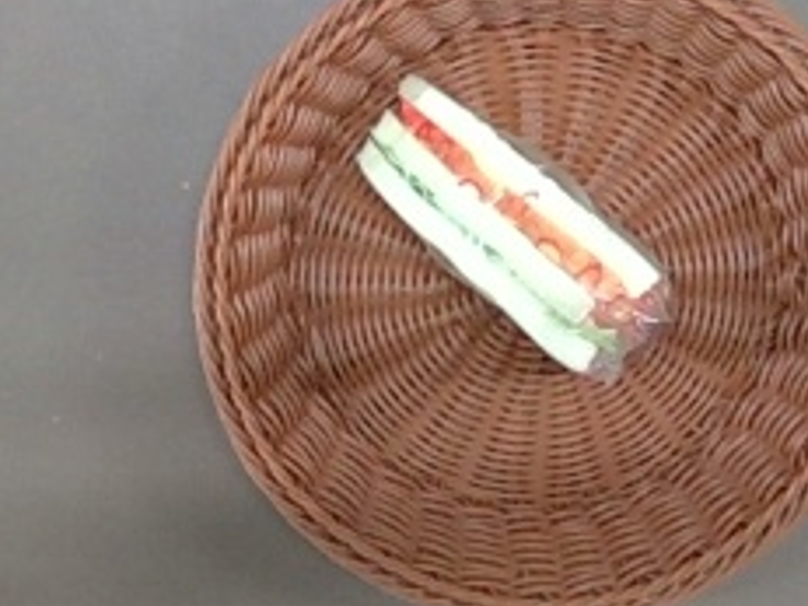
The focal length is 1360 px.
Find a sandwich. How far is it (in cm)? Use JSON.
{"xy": [515, 229], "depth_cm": 52.1}
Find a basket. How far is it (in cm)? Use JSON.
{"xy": [316, 425], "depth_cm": 60.7}
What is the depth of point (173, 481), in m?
0.636
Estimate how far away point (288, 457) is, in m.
0.590
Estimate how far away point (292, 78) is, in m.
0.551
